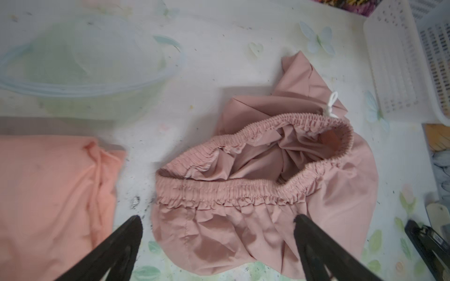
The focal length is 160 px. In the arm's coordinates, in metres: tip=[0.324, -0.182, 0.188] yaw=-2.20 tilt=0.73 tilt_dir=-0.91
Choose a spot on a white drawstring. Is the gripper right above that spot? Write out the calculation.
White drawstring: pixel (333, 97)
Where the gripper would land: (192, 195)
Gap right in the picture ≈ 0.193 m
Gap up in the picture ≈ 0.131 m
Picture right, in the arm's axes = (cos(yaw), sin(yaw)) = (cos(-2.20), sin(-2.20)) = (-0.589, -0.808)
Picture up, in the arm's axes = (-sin(yaw), cos(yaw)) = (0.808, -0.589)
Move = gap right · picture right + gap up · picture up = 0.193 · (-0.589, -0.808) + 0.131 · (0.808, -0.589) = (-0.008, -0.233) m
Goal = tip + move = (0.324, -0.182) + (-0.008, -0.233) = (0.316, -0.415) m
Length of the move = √((-0.008)² + (-0.233)²) = 0.233 m
Lined up (within 0.02 m)? 0.233 ≥ 0.02, so no
